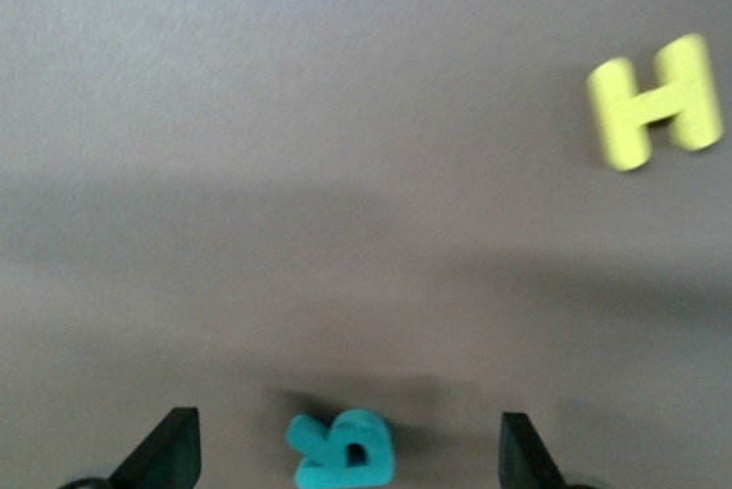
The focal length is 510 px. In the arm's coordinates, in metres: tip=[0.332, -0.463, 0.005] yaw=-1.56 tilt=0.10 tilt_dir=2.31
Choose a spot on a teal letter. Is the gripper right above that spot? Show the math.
Teal letter: pixel (342, 450)
Where the gripper would land: (353, 427)
Gap right in the image ≈ -0.004 m
Gap up in the image ≈ -0.008 m
Image right, in the arm's axes = (cos(yaw), sin(yaw)) = (cos(-1.56), sin(-1.56)) = (0.011, -1.000)
Image up, in the arm's axes = (-sin(yaw), cos(yaw)) = (1.000, 0.011)
Move = gap right * image right + gap up * image up = -0.004 * (0.011, -1.000) + (-0.008) * (1.000, 0.011) = (-0.008, 0.004) m
New position = tip + move = (0.332, -0.463) + (-0.008, 0.004) = (0.324, -0.459) m
Distance to move = sqrt((-0.008)^2 + 0.004^2) = 0.009 m
Lined up (within 0.02 m)? 0.009 < 0.02, so yes
